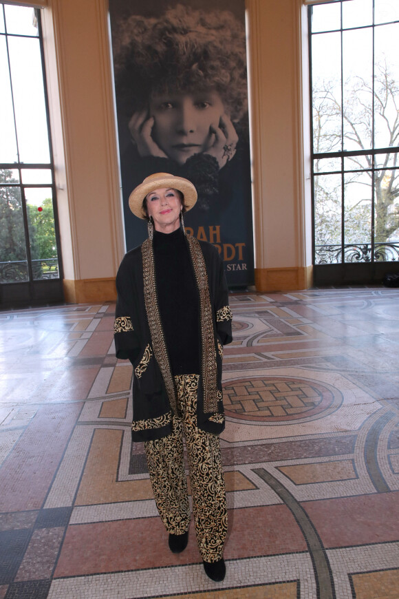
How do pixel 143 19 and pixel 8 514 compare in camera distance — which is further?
pixel 143 19

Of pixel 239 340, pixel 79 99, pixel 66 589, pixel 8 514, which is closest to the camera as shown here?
pixel 66 589

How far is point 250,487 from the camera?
246 cm

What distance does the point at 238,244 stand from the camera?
9.86 metres

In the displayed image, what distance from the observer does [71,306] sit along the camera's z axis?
9.23m

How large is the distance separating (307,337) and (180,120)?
5.68 metres

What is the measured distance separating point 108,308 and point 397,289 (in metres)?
5.82

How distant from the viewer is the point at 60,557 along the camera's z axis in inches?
79.0

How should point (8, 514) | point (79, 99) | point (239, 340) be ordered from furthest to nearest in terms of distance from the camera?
point (79, 99) > point (239, 340) > point (8, 514)

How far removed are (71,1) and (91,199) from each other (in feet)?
12.1

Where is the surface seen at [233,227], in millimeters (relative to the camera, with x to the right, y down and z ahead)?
(725, -1531, 9789)

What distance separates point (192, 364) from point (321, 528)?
3.32 ft

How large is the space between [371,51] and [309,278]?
4.91m

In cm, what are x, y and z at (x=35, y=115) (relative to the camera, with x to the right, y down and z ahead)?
(-330, -370, 923)

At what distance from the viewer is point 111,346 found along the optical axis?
19.1ft

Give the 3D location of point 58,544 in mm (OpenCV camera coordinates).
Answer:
(-643, 1112, 2090)

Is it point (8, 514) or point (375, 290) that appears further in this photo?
point (375, 290)

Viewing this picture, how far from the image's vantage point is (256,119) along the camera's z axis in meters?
9.36

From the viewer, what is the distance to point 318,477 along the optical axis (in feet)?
8.23

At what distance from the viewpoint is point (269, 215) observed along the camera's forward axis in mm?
9570

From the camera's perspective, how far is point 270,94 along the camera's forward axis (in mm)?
9273

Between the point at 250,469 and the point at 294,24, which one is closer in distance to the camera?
the point at 250,469

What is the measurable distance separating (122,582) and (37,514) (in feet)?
2.26
